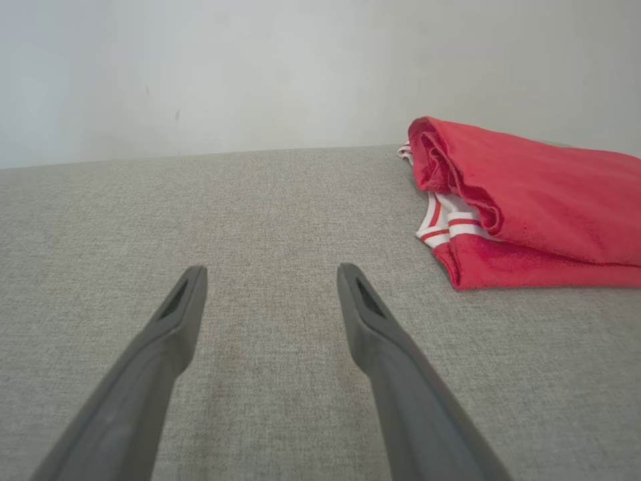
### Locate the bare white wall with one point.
x=123, y=66

